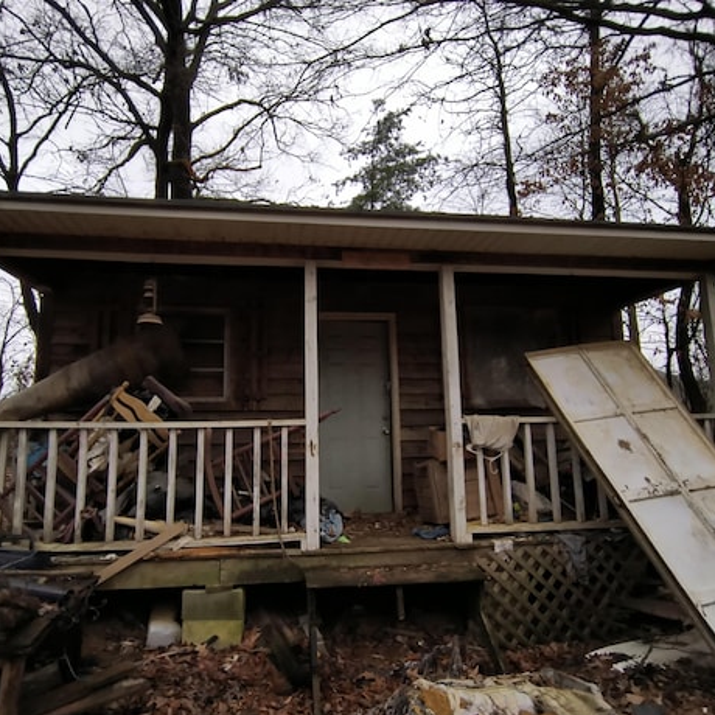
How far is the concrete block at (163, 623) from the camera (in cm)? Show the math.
Edges: (163, 601), (163, 648)
Real size ≈ 34.0 cm
Apparent size = 648 − 601 = 47 px
Focal length ≈ 500 px
Depth = focal length × real size / apparent size = 500 × 34.0 / 47 = 361.7 cm
